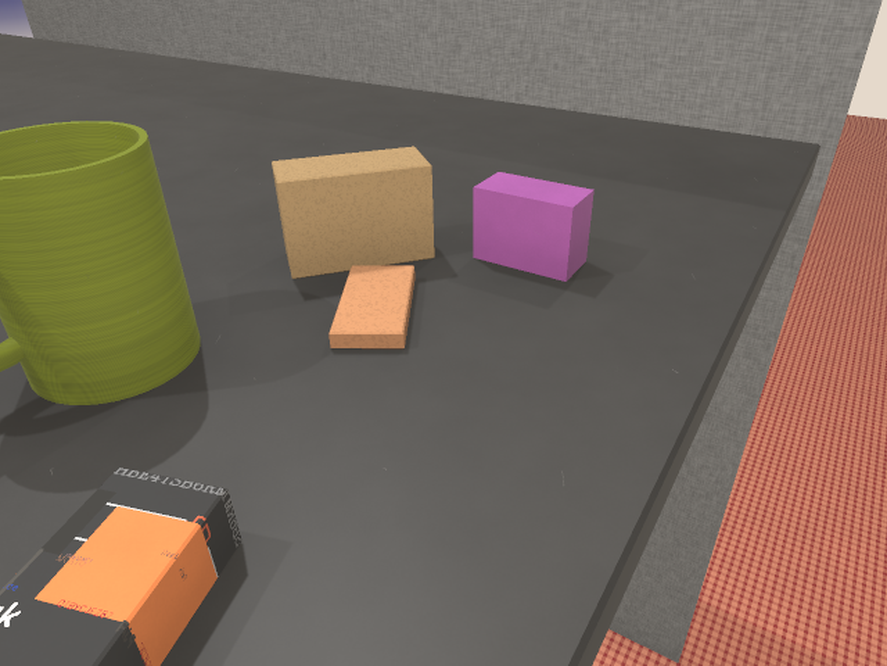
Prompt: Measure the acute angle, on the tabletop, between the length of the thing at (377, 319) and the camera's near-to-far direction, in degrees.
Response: 3

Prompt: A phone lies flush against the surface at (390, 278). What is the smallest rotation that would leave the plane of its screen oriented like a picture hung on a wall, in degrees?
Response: 90

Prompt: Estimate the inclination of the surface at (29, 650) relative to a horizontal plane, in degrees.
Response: 0

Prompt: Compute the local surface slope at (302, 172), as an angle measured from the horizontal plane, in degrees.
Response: 1

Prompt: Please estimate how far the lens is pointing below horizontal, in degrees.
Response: 33

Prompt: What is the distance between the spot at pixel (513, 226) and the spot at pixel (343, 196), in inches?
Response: 3.7

